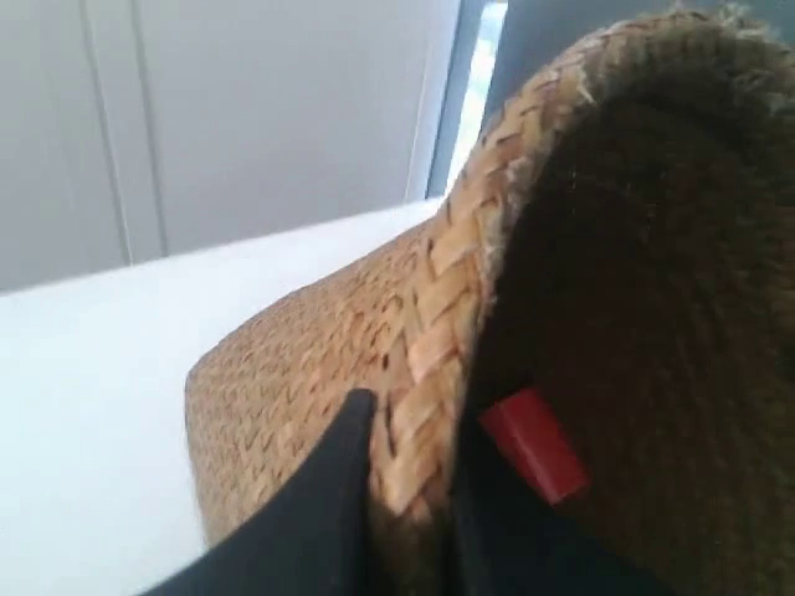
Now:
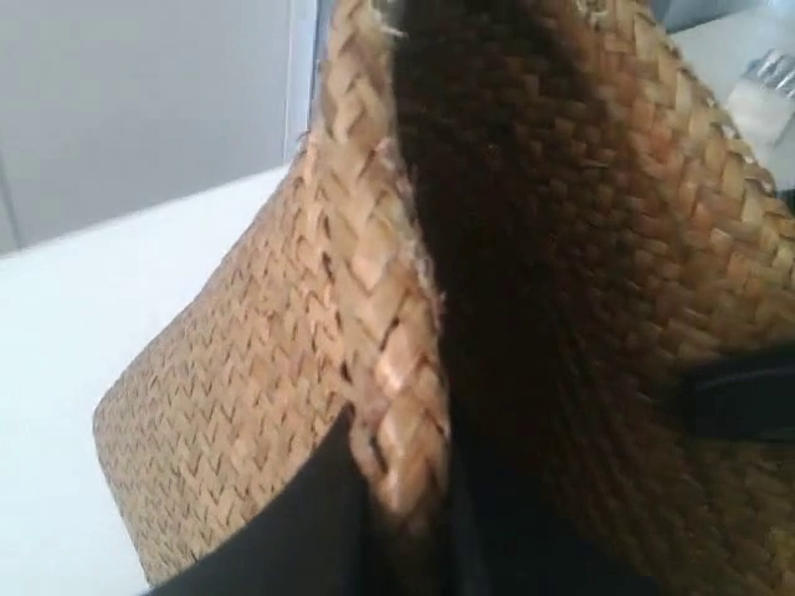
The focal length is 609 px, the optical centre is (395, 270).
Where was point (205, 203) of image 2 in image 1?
[358, 216]
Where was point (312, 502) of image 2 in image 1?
on the gripper
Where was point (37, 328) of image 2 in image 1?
[208, 315]
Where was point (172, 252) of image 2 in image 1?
[327, 259]
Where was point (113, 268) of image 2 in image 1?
[275, 268]
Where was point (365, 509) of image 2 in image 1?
on the gripper
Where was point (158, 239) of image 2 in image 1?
[315, 245]
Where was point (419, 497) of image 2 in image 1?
moved
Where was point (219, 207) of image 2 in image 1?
[371, 221]
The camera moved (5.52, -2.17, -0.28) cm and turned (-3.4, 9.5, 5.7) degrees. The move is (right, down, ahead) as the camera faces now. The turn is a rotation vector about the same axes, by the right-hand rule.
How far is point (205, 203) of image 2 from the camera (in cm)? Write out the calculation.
In image 1: (358, 216)
Lens distortion: small
Corrected for the turn = (358, 216) rotated by (3.4, -9.5, -5.7) degrees = (247, 187)
Disparity in x = 247 - 205 = 42 px
Pixels from centre = 247 - 395 = -148 px
Depth = (focal length * move right - pixels from centre * move ahead) / disparity = (609 * 5.52 - (-148) * (-0.28)) / 42 = (3361.68 - 41.44) / 42 = 3320.24 / 42 = 79.1 cm
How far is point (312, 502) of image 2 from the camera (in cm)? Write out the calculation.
In image 1: it moves with the camera, so can't triangulate
Estimated depth ~ 7.8 cm
